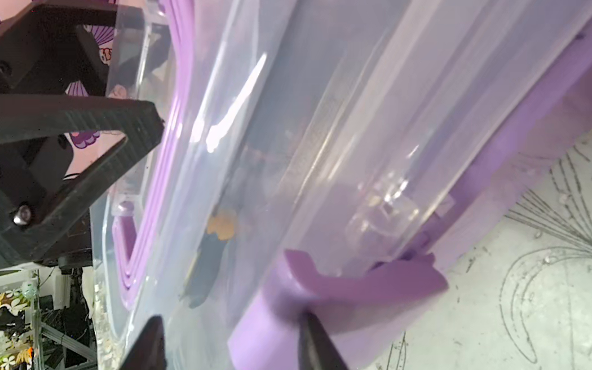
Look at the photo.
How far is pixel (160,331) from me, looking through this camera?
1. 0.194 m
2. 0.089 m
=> 2. 0.089 m
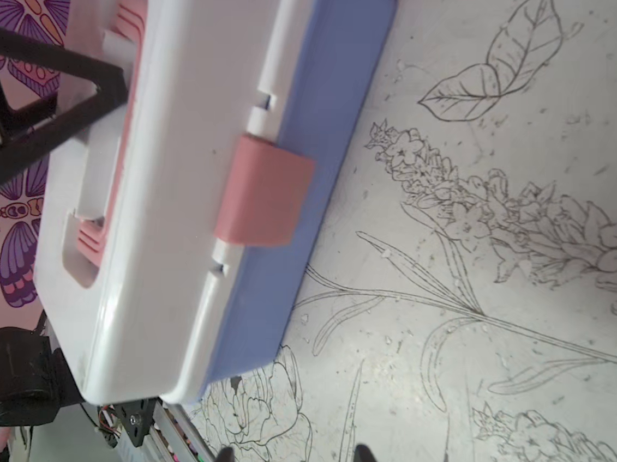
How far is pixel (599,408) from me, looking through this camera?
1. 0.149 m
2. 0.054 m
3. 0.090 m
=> 1. 0.149 m
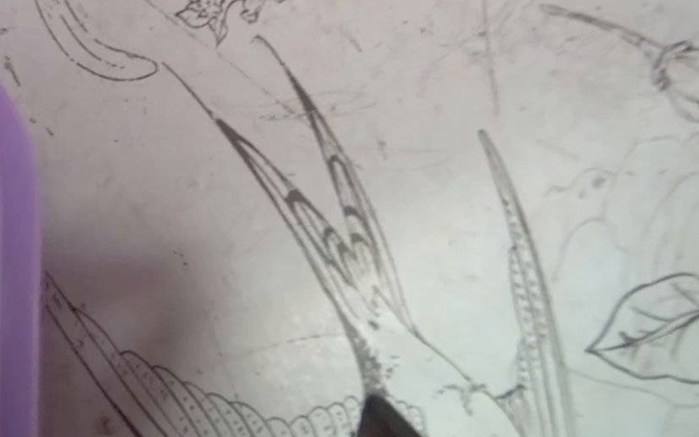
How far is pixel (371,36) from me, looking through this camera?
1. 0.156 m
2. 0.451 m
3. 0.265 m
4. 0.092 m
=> 1. 0.156 m
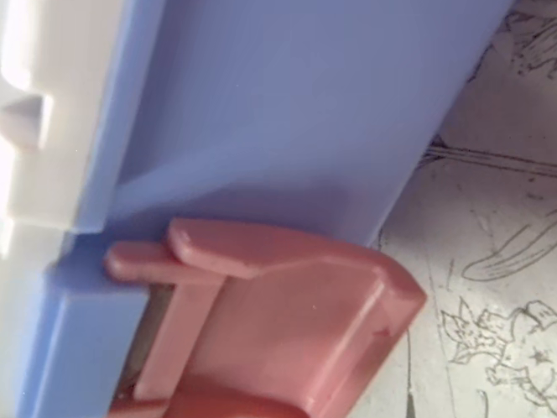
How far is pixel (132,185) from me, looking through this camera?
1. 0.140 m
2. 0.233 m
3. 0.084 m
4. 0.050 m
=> 3. 0.084 m
